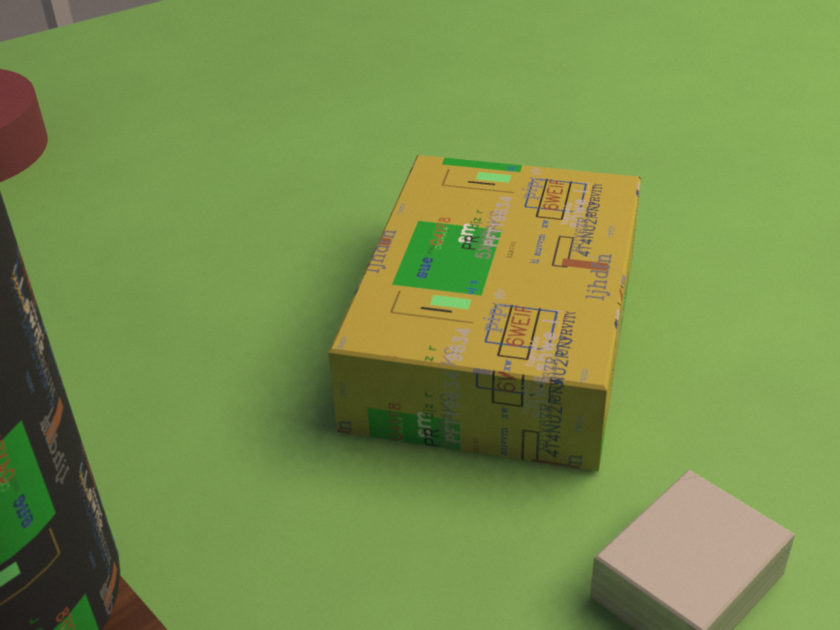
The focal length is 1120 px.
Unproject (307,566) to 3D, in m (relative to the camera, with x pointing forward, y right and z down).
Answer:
(0.259, -0.026, 0.058)

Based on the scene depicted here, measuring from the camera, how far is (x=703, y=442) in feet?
0.935

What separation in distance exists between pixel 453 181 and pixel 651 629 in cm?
14.5

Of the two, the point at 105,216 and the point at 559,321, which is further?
the point at 105,216

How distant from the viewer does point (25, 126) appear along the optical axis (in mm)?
392

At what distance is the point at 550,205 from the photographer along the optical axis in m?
0.317

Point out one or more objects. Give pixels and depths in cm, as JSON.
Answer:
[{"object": "block", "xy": [691, 560], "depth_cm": 23.9}]

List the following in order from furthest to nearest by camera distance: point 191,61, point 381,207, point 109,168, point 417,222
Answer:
1. point 191,61
2. point 109,168
3. point 381,207
4. point 417,222

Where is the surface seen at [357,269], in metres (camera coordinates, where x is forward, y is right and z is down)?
(0.346, -0.019, -0.014)

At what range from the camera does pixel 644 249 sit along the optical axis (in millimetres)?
349

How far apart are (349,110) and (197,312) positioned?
12.4 centimetres

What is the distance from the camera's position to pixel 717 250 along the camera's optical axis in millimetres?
347

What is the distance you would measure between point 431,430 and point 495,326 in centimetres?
3.1

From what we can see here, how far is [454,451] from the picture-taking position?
0.286 meters

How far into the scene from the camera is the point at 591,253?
0.983 feet

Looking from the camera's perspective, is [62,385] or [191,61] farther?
[191,61]

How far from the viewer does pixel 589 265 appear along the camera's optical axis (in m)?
0.295

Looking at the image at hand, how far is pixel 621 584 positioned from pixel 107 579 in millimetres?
110
